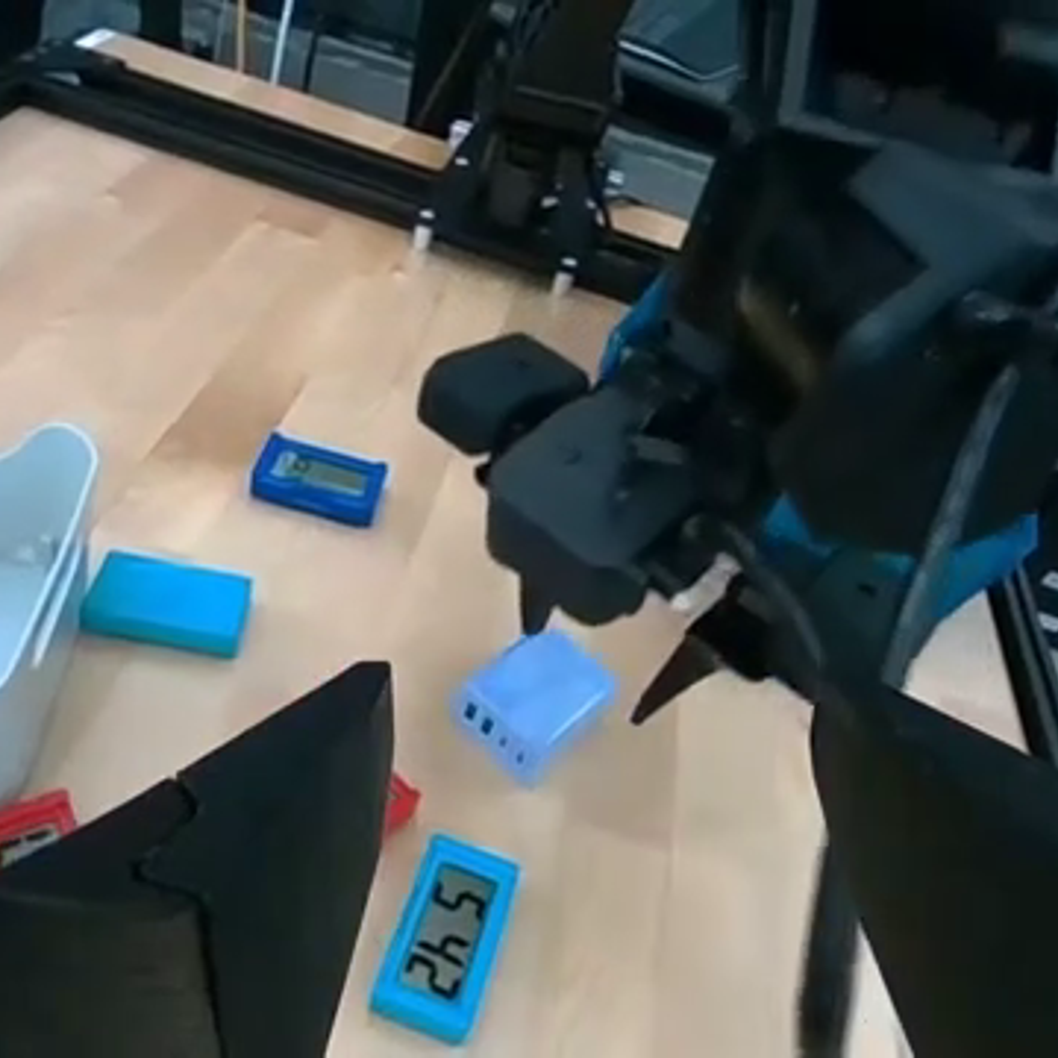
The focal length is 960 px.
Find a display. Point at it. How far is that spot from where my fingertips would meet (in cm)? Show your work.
Where the fingertips would meet: at (599, 705), depth ~ 11.0 cm
Display: at (448, 938), depth ~ 32.8 cm
Ahead = object depth - fingertip depth = 32.8 - 11.0 = 21.8 cm
Right of the fingertips ~ -3.2 cm
Down from the fingertips ~ 11.9 cm
Straight-line distance = sqrt(ahead**2 + right**2 + down**2) = sqrt(21.8**2 + (-3.2)**2 + 11.9**2) = 25.0 cm
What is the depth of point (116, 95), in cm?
71.1
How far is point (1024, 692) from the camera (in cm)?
51.4
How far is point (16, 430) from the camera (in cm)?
46.3
